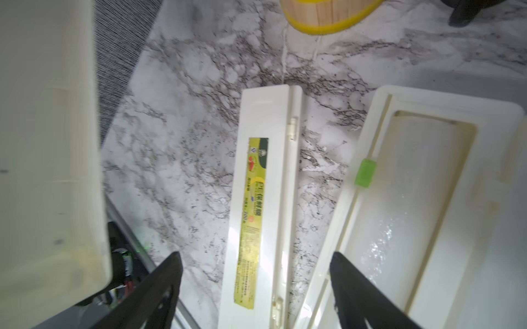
Edge to edge, the yellow-green label spans 28 mm.
The z-distance from the camera to the yellow-green label is 255 mm.
